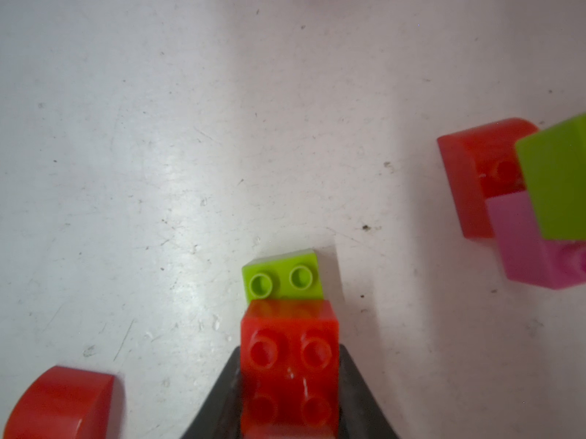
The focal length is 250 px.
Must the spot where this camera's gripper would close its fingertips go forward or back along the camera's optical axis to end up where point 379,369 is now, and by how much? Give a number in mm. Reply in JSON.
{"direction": "forward", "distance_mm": 24}

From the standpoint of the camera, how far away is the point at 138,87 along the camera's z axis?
0.431ft

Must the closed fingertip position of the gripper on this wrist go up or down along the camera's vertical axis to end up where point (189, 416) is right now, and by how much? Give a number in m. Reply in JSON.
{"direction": "down", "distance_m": 0.040}

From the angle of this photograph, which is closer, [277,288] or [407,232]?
[277,288]

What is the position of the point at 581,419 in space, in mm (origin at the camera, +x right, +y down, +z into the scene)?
(135, 87, 115)

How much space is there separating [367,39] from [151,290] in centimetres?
16.5

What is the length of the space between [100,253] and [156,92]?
0.276ft

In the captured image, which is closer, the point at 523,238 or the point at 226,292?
the point at 523,238

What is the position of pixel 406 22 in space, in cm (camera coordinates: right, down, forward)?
(6.0, -9.6, 12.9)

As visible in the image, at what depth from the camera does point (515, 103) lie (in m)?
0.12

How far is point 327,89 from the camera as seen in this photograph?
0.13 metres

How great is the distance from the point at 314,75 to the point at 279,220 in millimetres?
73

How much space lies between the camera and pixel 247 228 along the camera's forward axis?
12.6cm

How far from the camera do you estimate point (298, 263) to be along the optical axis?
9.6 cm

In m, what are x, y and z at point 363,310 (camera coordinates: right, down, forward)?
(0.035, 0.042, 0.121)

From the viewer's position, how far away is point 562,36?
0.13 m

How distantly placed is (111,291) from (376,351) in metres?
0.14

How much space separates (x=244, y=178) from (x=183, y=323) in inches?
2.96

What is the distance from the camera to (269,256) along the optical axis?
0.393 ft

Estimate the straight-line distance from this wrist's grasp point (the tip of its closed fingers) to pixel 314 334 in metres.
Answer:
0.03

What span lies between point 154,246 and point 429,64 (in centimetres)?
16.7

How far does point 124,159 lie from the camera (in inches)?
5.10

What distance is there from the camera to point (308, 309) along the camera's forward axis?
85 millimetres

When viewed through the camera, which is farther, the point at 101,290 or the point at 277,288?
the point at 101,290

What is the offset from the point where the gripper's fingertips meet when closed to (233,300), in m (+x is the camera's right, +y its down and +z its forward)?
(-0.031, -0.012, 0.029)
